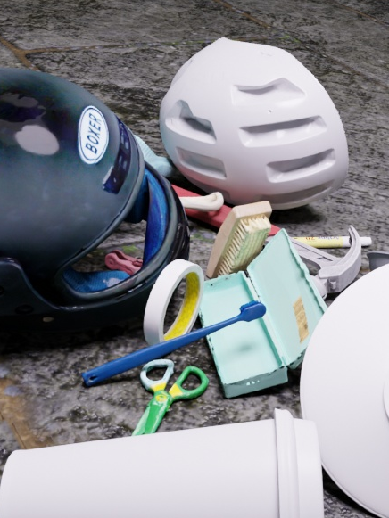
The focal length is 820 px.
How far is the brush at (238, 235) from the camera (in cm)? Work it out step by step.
Opposite edges: (261, 201), (218, 276)
Physical size across the line of sight: about 10.0 cm
Size in the image = sqrt((261 - 218)^2 + (276 - 201)^2) = 86 px
Depth = focal length * physical size / size in the image = 820 * 10.0 / 86 = 95.3 cm
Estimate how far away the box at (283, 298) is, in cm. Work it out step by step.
Opposite edges: (224, 275), (283, 384)
Physical size across the line of sight: about 13.0 cm
Size in the image = sqrt((283 - 224)^2 + (384 - 275)^2) = 124 px
Depth = focal length * physical size / size in the image = 820 * 13.0 / 124 = 86.0 cm
